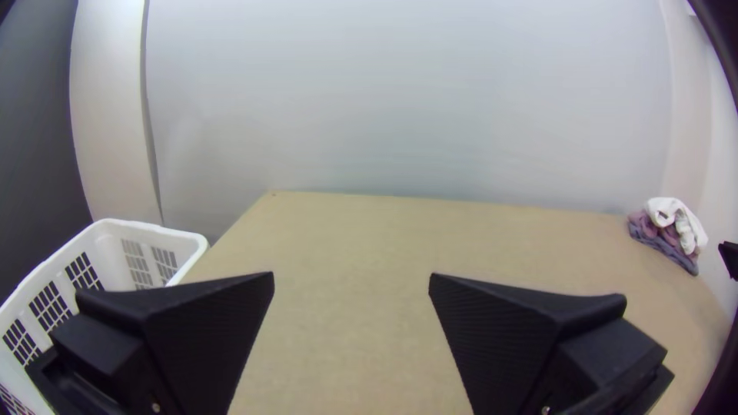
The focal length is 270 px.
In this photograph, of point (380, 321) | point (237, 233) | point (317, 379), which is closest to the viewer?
point (317, 379)

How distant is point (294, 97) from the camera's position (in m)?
0.53

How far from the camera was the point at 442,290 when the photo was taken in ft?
0.32

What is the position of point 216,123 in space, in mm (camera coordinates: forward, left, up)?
(557, 324, 215)

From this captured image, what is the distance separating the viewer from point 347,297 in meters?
0.30

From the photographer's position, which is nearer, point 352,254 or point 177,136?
point 352,254

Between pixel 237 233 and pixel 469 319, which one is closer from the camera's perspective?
pixel 469 319

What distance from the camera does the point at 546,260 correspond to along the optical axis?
35.2 centimetres

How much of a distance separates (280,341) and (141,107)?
766mm

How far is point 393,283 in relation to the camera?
32.7cm

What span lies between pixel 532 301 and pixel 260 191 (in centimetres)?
62.8

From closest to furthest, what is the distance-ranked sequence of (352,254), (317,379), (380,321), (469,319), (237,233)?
(469,319)
(317,379)
(380,321)
(352,254)
(237,233)

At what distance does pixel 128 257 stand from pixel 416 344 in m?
0.63

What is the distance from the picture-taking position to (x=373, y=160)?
1.887 feet

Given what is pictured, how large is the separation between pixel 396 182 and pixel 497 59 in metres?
0.38

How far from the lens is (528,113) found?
19.62 inches

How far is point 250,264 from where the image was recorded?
13.96 inches

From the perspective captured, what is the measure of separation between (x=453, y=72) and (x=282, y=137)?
1.325 feet

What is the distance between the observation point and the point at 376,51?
47.7 centimetres

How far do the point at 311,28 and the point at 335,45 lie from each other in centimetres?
6.8

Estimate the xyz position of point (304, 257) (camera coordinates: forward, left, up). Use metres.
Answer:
(0.374, 0.067, -0.065)

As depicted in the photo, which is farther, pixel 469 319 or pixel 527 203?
pixel 527 203

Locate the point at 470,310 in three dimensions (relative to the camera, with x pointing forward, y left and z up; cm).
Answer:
(7.6, -3.9, -3.2)
